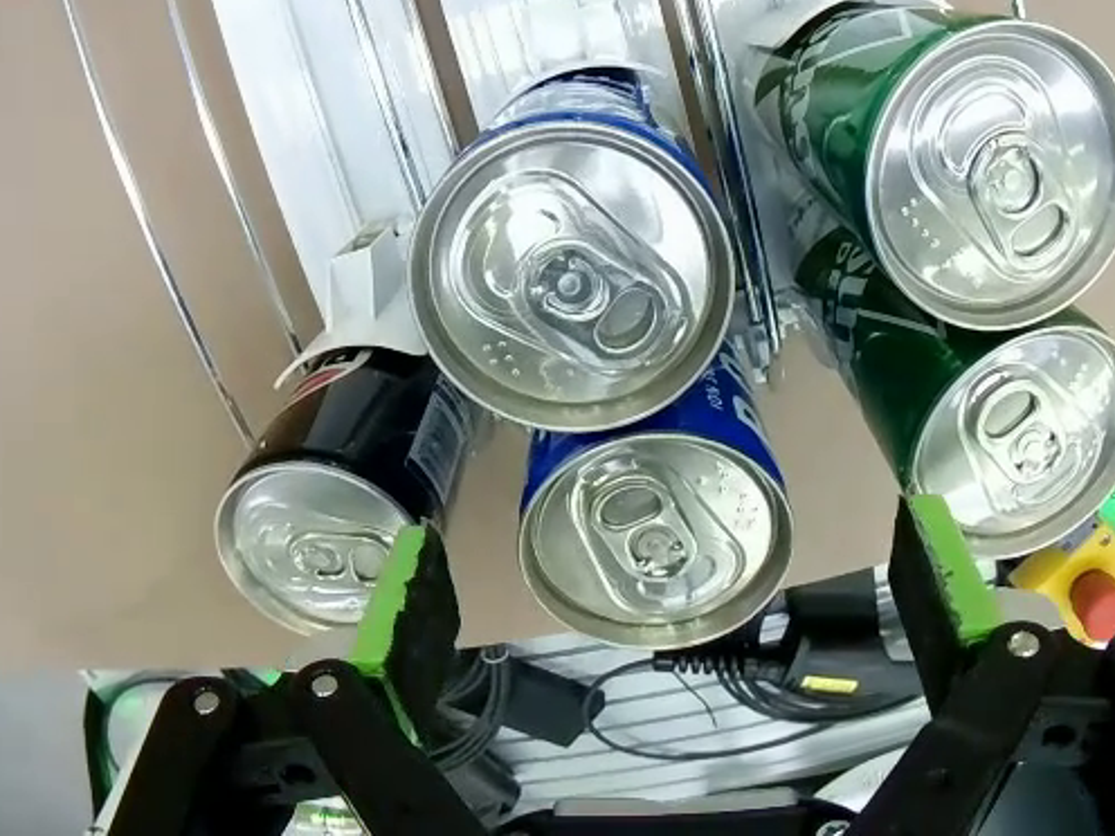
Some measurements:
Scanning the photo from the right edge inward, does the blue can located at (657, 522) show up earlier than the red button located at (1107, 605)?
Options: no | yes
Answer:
no
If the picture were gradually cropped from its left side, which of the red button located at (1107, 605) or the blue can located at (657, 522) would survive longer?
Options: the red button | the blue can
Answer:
the red button
